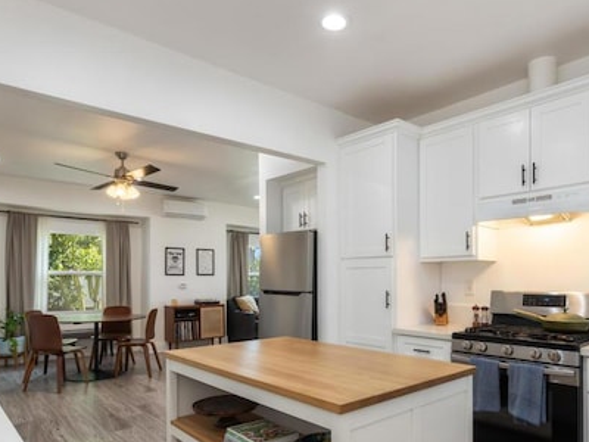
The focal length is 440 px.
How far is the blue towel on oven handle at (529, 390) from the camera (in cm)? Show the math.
Endpoints: (527, 362), (527, 423)
Physical span ≈ 32.6 cm
Span in pixels = 423 − 362 = 61 px
Depth = focal length × physical span / span in pixels = 440 × 32.6 / 61 = 235.1 cm
